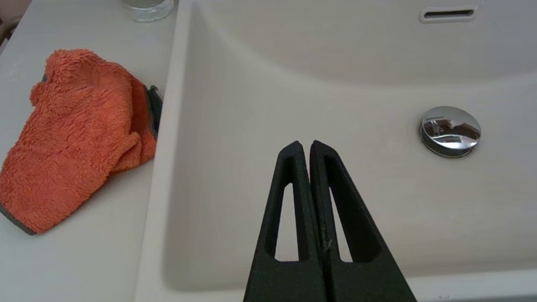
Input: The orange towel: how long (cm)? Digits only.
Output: 15.7
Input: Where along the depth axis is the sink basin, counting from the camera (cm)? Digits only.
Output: 45.8
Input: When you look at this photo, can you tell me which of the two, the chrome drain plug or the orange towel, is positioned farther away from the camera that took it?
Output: chrome drain plug
